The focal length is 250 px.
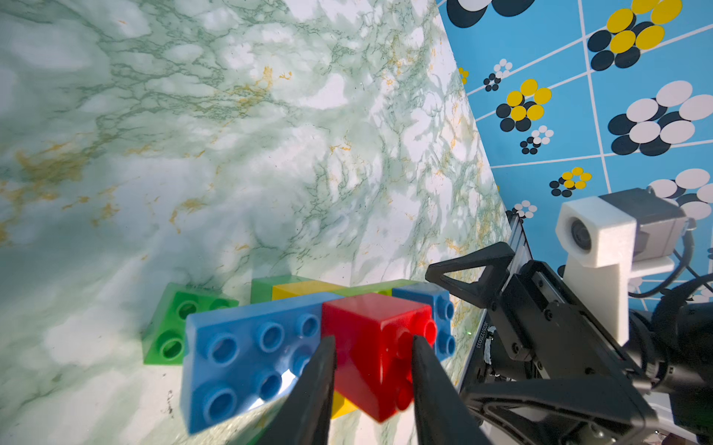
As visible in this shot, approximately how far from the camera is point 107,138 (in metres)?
0.139

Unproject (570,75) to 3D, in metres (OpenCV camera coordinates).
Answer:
(0.348, -0.216, 0.428)

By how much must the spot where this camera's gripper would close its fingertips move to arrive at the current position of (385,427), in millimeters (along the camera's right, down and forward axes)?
(18, 159, 161)

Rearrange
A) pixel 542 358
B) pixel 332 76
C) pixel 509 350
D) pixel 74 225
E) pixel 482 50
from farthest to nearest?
pixel 482 50 > pixel 332 76 > pixel 509 350 > pixel 542 358 > pixel 74 225

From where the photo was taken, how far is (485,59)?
1.584ft

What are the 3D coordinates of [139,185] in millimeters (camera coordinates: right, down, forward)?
(-134, -13, 146)

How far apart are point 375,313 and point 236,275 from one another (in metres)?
0.126

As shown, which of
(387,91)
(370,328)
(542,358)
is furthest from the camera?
(387,91)

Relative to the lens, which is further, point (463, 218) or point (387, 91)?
point (463, 218)

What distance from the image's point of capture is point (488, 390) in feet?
0.448

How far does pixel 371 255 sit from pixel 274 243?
4.20 inches

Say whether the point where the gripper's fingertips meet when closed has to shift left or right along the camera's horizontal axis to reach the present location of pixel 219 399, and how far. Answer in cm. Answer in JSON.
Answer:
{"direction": "left", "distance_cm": 4.8}

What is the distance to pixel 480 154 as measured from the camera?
49.0 cm

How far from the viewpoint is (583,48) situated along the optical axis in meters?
0.404

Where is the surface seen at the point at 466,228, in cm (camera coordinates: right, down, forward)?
(16.6, 3.0, 42.0)

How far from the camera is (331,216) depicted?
0.238m

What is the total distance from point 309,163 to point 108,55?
0.135 meters

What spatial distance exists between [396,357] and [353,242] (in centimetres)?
16.7

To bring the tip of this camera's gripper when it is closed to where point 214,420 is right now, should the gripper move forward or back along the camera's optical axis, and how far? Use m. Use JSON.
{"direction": "back", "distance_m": 0.019}

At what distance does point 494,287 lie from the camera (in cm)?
23.5

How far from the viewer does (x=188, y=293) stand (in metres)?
0.127

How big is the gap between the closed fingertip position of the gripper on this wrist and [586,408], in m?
0.120

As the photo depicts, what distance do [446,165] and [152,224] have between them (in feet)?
1.184

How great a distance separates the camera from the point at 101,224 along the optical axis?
0.441 feet

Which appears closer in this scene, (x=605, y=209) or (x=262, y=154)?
(x=605, y=209)

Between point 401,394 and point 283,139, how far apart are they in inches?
7.45

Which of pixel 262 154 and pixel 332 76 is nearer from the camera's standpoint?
pixel 262 154
